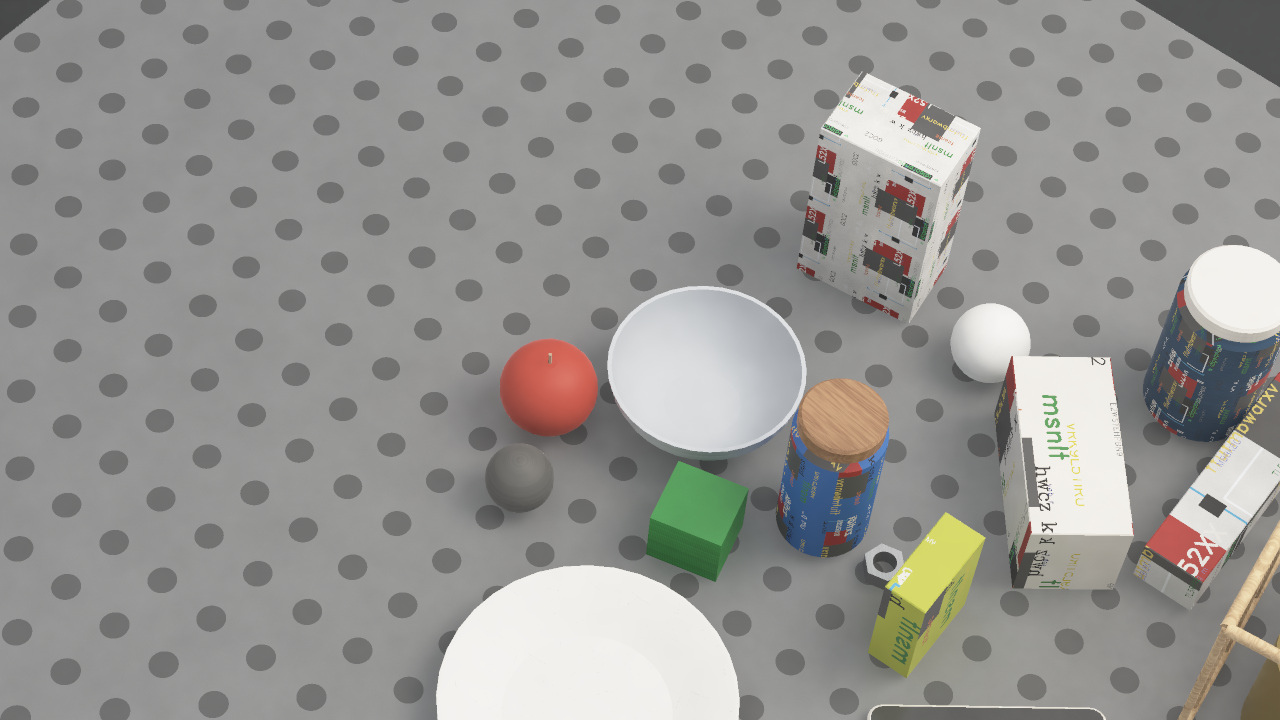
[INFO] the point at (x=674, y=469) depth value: 1.87 meters.
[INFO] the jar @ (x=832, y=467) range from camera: 1.79 meters.
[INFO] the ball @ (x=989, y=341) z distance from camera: 1.94 meters.
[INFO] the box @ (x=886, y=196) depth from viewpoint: 1.91 meters.
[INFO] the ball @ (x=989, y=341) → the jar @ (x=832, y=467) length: 0.21 meters.
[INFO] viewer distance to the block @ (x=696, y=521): 1.85 meters.
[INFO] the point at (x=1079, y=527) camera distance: 1.83 meters.
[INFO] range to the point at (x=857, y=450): 1.78 meters.
